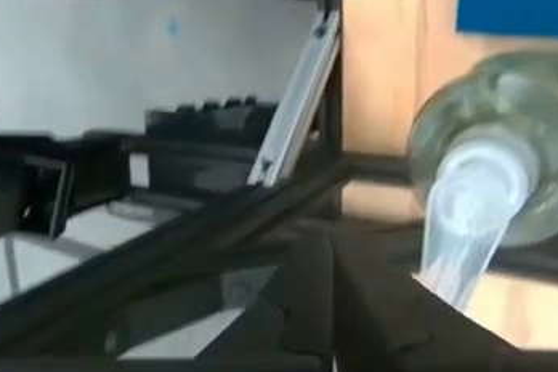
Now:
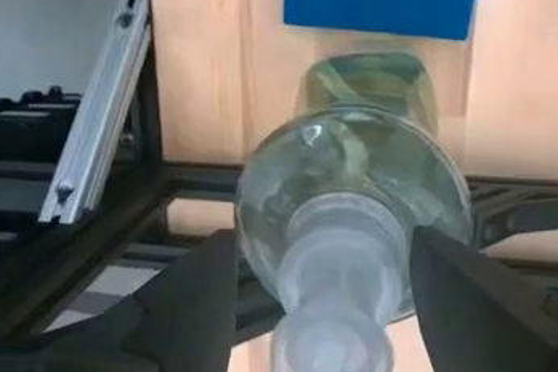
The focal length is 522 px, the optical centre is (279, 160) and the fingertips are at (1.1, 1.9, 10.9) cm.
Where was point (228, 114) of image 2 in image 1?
[400, 109]
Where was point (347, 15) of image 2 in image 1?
[515, 21]
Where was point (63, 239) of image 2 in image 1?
[262, 197]
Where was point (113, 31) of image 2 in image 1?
[309, 41]
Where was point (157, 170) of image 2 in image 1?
[337, 157]
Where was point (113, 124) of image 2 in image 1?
[306, 112]
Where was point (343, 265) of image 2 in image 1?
[483, 164]
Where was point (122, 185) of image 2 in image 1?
[307, 168]
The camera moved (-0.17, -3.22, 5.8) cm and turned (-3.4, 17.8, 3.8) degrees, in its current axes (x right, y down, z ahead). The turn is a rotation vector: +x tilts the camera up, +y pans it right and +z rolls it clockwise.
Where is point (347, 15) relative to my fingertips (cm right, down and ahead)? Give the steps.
In image 1: (515, 21)
Lens distortion: small
Without the rotation = (515, 21) rotated by (3.4, -17.8, -3.8) degrees = (331, -9)
Shift in y = -9 - 15 = -24 px
Pixels from centre = -9 - 160 = -169 px
Depth = (focal length * move down - pixels from centre * move ahead) / shift = (522 * (-3.22) - (-169) * 5.8) / (-24) = (-1680.84 - (-980.2)) / (-24) = -700.64 / (-24) = 29.2 cm
Right of the camera = (x - centre x) * depth / focal length = (347 - 279) * 29.2 / 522 = 3.8 cm
Down from the camera = (y - centre y) * depth / focal length = (15 - 160) * 29.2 / 522 = -8.1 cm
Offset = (right, down, depth) - fingertips = (3.8, -8.1, 29.2) - (1.1, 1.9, 10.9) = (2.7, -10.0, 18.3) cm
Between the fingers? no
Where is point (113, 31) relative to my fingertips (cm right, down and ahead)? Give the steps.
In image 1: (309, 41)
Lens distortion: small
Without the rotation = (309, 41) rotated by (3.4, -17.8, -3.8) degrees = (134, 7)
Shift in y = 7 - 31 = -24 px
Pixels from centre = 7 - 160 = -153 px
Depth = (focal length * move down - pixels from centre * move ahead) / shift = (522 * (-3.22) - (-153) * 5.8) / (-24) = (-1680.84 - (-887.4)) / (-24) = -793.44 / (-24) = 33.1 cm
Right of the camera = (x - centre x) * depth / focal length = (113 - 279) * 33.1 / 522 = -10.5 cm
Down from the camera = (y - centre y) * depth / focal length = (31 - 160) * 33.1 / 522 = -8.2 cm
Offset = (right, down, depth) - fingertips = (-10.5, -8.2, 33.1) - (1.1, 1.9, 10.9) = (-11.6, -10.1, 22.2) cm
Between the fingers? no
